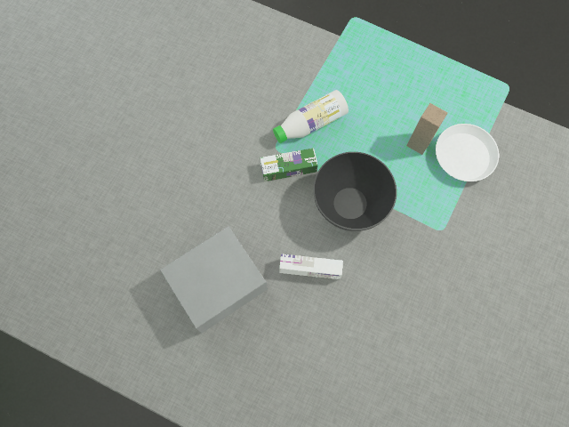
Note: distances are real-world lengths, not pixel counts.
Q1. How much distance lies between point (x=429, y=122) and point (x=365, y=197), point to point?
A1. ~16.9cm

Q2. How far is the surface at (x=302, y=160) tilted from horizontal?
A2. ~0°

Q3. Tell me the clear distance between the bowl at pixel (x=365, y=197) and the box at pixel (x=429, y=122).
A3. ~8.8cm

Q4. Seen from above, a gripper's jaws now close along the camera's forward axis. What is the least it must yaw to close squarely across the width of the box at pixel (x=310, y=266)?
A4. ~6°

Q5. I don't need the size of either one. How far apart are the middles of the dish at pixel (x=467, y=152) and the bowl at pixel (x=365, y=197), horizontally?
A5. ~23.1cm

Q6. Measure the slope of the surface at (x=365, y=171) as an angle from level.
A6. ~59°

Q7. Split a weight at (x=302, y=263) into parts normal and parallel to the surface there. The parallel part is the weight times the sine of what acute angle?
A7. ~0°

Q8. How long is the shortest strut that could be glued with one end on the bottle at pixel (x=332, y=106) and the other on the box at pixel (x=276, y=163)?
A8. ~2.4cm

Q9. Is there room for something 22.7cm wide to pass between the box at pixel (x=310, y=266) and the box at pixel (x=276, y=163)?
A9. no

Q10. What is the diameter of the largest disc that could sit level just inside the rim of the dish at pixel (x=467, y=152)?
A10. ~11.0cm

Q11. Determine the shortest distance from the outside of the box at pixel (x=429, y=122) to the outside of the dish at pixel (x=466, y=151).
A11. ~0.9cm

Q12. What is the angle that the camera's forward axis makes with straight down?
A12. ~18°

